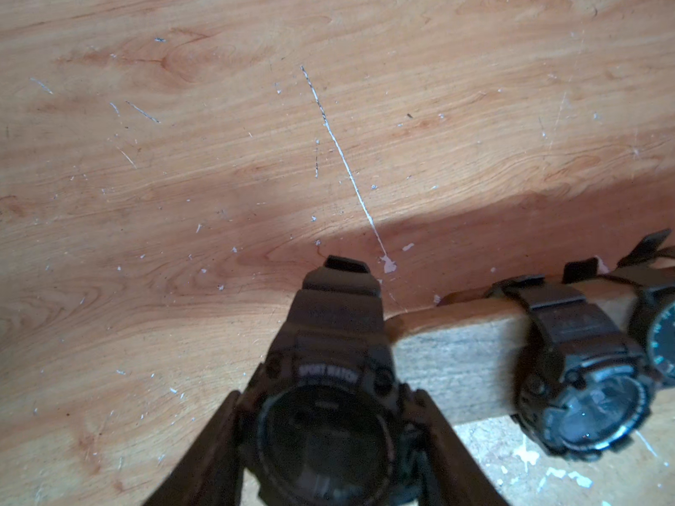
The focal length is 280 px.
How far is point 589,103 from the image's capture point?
0.828 ft

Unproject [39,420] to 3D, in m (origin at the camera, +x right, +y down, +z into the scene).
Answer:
(-0.207, 0.108, 0.191)

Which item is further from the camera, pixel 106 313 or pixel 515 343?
pixel 106 313

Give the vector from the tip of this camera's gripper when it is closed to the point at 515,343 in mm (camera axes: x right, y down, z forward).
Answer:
(85, -9, 39)

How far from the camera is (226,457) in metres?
0.066

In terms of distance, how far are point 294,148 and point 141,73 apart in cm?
14.4

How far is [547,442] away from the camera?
128 millimetres

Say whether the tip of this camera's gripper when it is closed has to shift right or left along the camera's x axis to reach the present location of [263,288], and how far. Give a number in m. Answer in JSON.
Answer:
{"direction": "left", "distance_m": 0.053}

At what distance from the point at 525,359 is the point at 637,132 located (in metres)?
0.252

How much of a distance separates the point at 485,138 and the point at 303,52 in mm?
170

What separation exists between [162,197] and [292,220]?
10.4 centimetres

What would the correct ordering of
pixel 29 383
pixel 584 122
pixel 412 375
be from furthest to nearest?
pixel 584 122
pixel 29 383
pixel 412 375

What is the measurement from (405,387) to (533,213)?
21.8 cm

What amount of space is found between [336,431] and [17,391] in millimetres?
258

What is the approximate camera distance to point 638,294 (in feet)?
0.451

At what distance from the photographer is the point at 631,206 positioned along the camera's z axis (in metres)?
0.242

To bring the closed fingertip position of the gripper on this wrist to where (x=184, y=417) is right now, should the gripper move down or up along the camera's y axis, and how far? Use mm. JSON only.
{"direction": "down", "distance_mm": 60}

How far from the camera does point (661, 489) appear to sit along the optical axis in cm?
21.4

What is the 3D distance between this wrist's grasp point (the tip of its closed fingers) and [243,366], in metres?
0.130

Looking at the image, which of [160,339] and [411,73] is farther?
[411,73]

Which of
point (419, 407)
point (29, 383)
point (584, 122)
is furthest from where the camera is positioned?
point (584, 122)

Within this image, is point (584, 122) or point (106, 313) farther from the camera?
point (584, 122)

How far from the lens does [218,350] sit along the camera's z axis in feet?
0.674

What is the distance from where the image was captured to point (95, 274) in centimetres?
20.6

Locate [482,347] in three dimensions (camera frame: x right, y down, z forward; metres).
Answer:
(0.066, 0.040, 0.134)

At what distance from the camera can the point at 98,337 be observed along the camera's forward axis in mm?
200

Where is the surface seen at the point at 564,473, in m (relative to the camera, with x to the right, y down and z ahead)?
(0.160, 0.146, 0.211)
